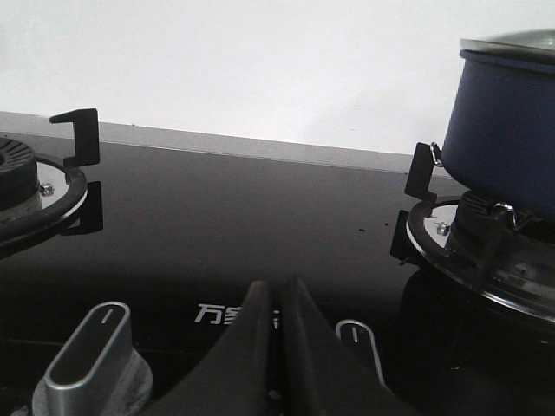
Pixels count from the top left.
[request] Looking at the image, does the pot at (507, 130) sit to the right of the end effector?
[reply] Yep
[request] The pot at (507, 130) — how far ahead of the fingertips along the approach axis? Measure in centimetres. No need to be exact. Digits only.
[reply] 16
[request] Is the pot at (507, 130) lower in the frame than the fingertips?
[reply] Nope
